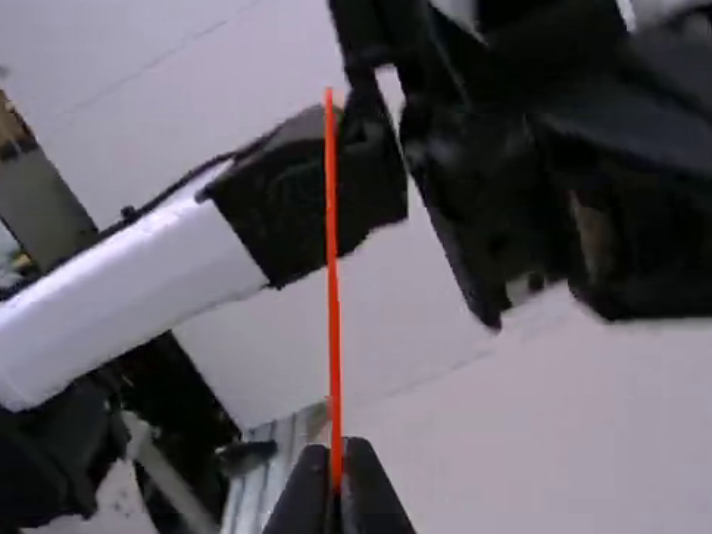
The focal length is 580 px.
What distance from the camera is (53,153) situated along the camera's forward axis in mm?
779

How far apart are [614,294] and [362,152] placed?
0.109 metres

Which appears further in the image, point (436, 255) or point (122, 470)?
point (436, 255)

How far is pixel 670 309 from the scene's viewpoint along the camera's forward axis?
0.470 ft

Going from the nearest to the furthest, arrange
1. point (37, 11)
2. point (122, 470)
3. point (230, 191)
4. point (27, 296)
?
point (230, 191), point (27, 296), point (122, 470), point (37, 11)

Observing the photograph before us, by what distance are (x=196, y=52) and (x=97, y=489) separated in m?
0.559

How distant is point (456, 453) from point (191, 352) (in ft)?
1.415

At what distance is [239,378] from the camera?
36.51 inches

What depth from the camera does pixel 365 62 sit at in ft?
0.736

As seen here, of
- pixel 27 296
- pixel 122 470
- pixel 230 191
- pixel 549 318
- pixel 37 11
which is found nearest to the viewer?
pixel 230 191

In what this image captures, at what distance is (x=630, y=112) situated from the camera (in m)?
0.132

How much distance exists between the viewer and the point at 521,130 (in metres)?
0.145

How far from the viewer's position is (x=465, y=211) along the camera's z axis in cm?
15.3

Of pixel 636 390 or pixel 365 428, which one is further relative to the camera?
pixel 365 428

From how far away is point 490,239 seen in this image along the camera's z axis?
164mm

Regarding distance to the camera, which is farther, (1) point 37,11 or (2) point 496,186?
(1) point 37,11

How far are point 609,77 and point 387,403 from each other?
2.728ft

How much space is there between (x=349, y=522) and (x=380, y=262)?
2.568ft

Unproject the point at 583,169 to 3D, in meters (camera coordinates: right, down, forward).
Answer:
(0.054, -0.023, 0.139)

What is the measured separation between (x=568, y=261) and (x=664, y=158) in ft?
0.166

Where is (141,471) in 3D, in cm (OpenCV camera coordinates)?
(-48.7, 46.6, 129.5)

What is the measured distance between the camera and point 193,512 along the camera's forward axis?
1.334 m

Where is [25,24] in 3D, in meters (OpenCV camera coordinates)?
(-0.423, -0.311, 0.713)
